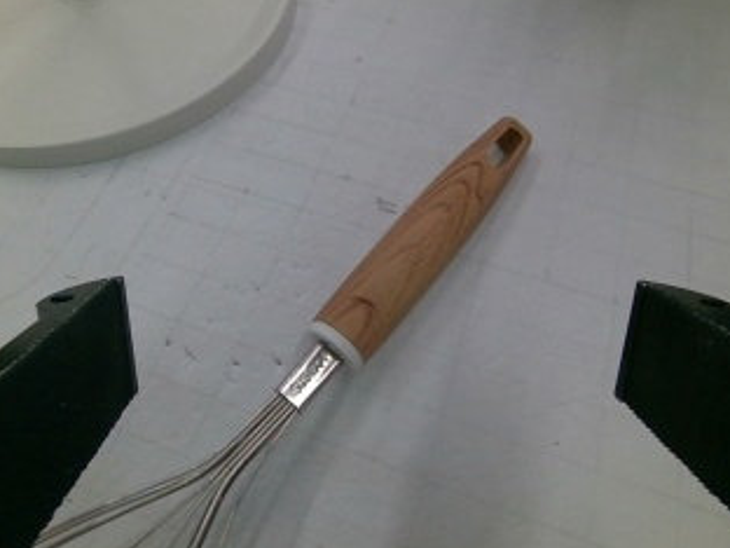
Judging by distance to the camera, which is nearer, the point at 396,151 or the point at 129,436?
the point at 129,436

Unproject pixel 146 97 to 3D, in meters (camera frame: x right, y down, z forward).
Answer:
(-0.093, -0.075, 0.207)

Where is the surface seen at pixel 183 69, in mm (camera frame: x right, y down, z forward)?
(-80, -90, 216)

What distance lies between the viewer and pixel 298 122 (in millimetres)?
218

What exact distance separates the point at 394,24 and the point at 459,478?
8.19 inches

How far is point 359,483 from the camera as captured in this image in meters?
0.153

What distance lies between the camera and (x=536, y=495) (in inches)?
6.11

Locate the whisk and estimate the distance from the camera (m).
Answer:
(422, 247), 0.169 m

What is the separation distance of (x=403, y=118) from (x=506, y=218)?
0.209 ft

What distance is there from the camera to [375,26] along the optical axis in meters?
0.249

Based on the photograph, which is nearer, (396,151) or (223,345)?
(223,345)

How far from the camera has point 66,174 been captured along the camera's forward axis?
20.1 centimetres

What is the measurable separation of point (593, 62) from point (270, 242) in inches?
6.86

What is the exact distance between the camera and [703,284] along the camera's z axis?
0.191m

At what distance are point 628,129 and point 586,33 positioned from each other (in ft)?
0.201

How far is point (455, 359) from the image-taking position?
0.568ft

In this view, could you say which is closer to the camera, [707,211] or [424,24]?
[707,211]

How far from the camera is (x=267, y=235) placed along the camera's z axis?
19.2 cm
